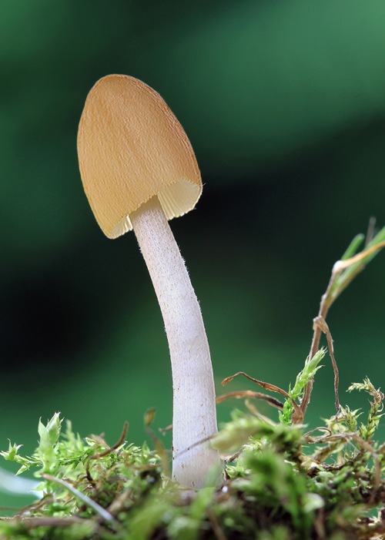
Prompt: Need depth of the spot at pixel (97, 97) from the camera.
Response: 12.5 centimeters

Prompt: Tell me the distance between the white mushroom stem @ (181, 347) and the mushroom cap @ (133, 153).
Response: 2.9 centimeters

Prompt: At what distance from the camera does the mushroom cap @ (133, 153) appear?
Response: 12.1 centimeters

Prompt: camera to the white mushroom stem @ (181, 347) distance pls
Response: 12.3 centimeters

